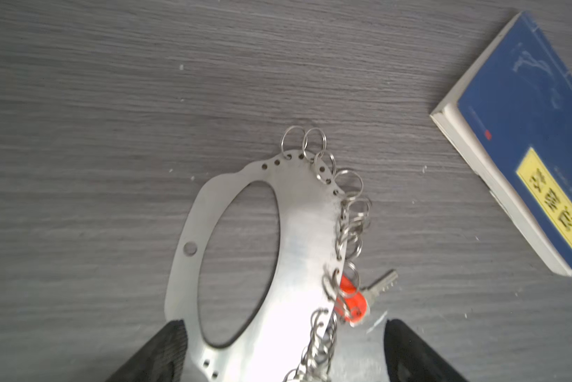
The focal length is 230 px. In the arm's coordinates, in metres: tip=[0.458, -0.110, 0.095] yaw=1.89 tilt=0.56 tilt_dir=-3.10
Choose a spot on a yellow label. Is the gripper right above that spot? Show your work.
Yellow label: at (534, 174)
Going straight down, the gripper lands at: (261, 282)
Offset right in the image ~ 0.227 m
Offset up in the image ~ 0.076 m
Image right, in the arm's axes = (cos(yaw), sin(yaw)) = (cos(1.89), sin(1.89)) = (-0.314, 0.949)
Image up, in the arm's axes = (-sin(yaw), cos(yaw)) = (-0.949, -0.314)
Move = offset right * image right + offset up * image up = 0.227 * (-0.314, 0.949) + 0.076 * (-0.949, -0.314) = (-0.143, 0.192) m
Target = tip + move = (0.458, -0.110) + (-0.143, 0.192) = (0.315, 0.082) m
Length of the move = sqrt((-0.143)**2 + 0.192**2) = 0.239 m
Lined up (within 0.02 m)? 0.239 >= 0.02, so no
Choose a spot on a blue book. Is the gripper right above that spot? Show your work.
Blue book: at (517, 118)
Going straight down, the gripper lands at: (261, 282)
Offset right in the image ~ 0.210 m
Offset up in the image ~ 0.120 m
Image right, in the arm's axes = (cos(yaw), sin(yaw)) = (cos(1.89), sin(1.89)) = (-0.314, 0.949)
Image up, in the arm's axes = (-sin(yaw), cos(yaw)) = (-0.949, -0.314)
Move = offset right * image right + offset up * image up = 0.210 * (-0.314, 0.949) + 0.120 * (-0.949, -0.314) = (-0.180, 0.162) m
Target = tip + move = (0.458, -0.110) + (-0.180, 0.162) = (0.278, 0.052) m
Length of the move = sqrt((-0.180)**2 + 0.162**2) = 0.242 m
Lined up (within 0.02 m)? 0.242 >= 0.02, so no
